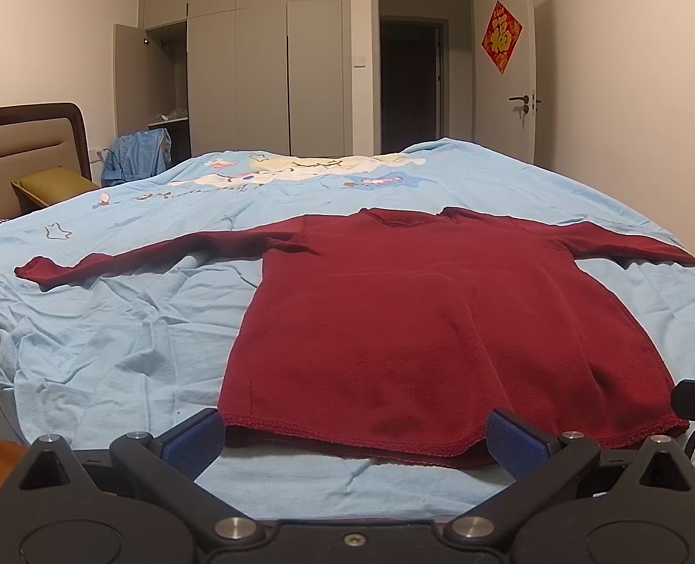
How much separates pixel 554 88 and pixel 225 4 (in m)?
2.573

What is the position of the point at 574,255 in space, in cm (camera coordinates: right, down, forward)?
(32.6, -4.3, 52.0)

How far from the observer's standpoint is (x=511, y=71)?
7.385 ft

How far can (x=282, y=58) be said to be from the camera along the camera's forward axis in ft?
9.072

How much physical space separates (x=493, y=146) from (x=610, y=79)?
106.4cm

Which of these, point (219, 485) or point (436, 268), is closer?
point (219, 485)

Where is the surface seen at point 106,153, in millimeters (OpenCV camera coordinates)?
(-1767, -969, 2493)

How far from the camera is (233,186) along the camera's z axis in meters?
1.178

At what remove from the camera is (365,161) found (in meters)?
1.585

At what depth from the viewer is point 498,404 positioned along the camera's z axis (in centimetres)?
25.6

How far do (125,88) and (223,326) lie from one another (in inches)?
128.34

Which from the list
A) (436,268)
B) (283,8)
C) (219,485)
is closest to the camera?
(219,485)

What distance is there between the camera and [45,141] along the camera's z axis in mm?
1603

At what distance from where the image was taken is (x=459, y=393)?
10.80 inches

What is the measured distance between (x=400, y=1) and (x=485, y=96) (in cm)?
162.5

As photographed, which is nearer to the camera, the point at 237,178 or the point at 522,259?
the point at 522,259

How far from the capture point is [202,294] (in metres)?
0.394

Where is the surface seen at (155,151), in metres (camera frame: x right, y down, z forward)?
(-1.356, -0.936, 2.537)

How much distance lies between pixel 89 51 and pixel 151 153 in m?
0.973

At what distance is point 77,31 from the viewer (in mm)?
1896

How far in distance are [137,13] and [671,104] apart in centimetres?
381.7

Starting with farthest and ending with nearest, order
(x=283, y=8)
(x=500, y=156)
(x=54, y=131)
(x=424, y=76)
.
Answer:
(x=424, y=76) > (x=283, y=8) > (x=54, y=131) > (x=500, y=156)

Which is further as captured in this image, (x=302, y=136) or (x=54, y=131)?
(x=302, y=136)
